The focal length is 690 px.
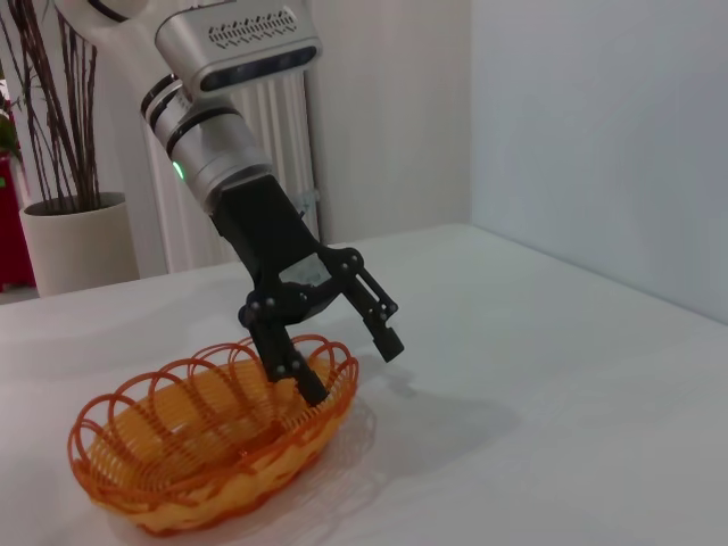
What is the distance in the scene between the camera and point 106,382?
1.848 ft

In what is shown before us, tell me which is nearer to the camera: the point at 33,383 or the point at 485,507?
the point at 485,507

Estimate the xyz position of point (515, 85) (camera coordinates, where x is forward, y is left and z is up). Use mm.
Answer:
(809, -168, 221)

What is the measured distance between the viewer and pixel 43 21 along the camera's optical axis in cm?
196.8

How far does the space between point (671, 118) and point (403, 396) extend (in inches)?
13.62

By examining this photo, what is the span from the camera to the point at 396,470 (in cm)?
42.5

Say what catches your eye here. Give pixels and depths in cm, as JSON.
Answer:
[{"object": "potted plant", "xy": [68, 226], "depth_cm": 184.3}, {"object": "basket", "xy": [171, 454], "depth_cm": 42.6}]

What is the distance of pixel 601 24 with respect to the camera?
666 mm

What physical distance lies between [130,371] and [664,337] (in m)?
0.45

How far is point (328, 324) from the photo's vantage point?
648 mm

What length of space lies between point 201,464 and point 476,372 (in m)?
0.22

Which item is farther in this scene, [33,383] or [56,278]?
[56,278]

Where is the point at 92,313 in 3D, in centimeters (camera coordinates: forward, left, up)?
(71.1, 28.6, -4.0)

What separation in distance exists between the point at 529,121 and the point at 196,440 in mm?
543

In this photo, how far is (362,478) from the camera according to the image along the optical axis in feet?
1.38

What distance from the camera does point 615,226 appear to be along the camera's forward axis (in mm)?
709

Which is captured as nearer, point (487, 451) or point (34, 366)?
point (487, 451)

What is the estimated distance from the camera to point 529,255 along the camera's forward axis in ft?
2.66
